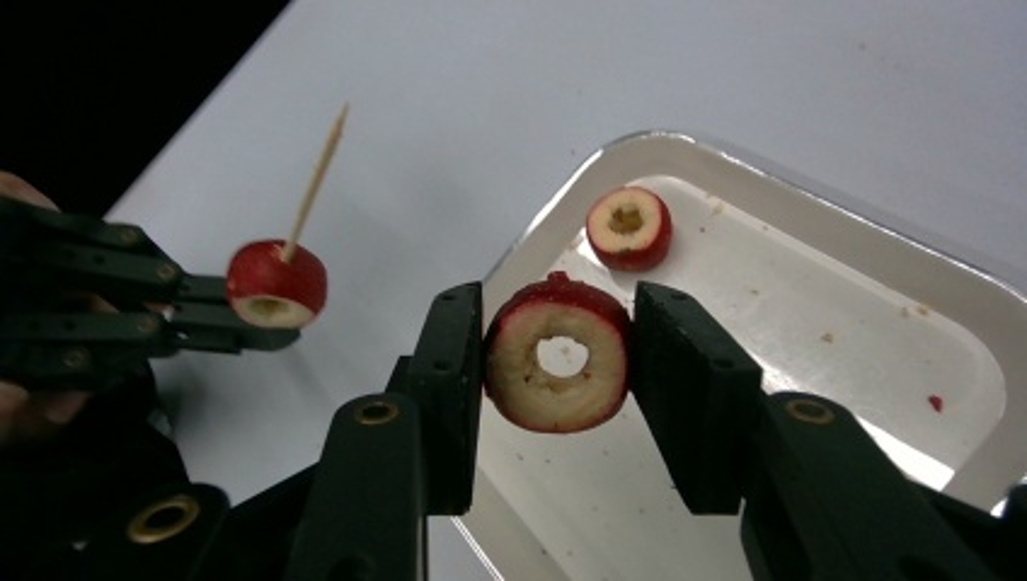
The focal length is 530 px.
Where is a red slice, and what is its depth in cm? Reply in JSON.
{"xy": [553, 405], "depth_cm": 8.4}
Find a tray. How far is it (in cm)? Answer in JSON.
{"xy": [875, 325], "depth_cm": 15.1}
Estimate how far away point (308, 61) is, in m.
0.36
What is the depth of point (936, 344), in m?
0.14
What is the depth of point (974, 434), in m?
0.13
